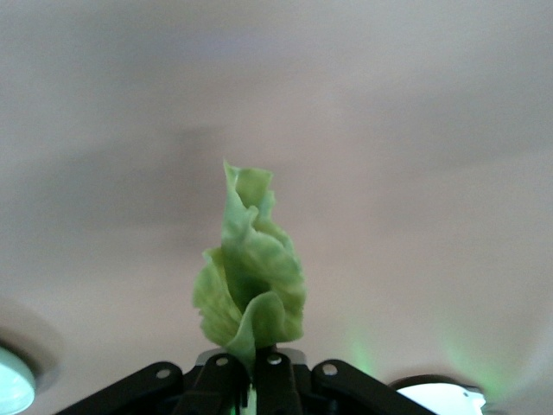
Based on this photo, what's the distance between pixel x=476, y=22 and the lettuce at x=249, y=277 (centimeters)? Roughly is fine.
Close to 20 cm.

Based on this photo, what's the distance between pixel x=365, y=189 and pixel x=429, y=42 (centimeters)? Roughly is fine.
Close to 11 cm.

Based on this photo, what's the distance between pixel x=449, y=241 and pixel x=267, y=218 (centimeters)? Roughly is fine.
Close to 24 cm.

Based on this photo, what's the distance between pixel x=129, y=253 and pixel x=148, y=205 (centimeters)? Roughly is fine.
Close to 6 cm.

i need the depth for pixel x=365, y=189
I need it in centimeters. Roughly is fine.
Close to 27 cm.

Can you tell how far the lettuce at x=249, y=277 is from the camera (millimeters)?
It's roughly 129 mm from the lens.

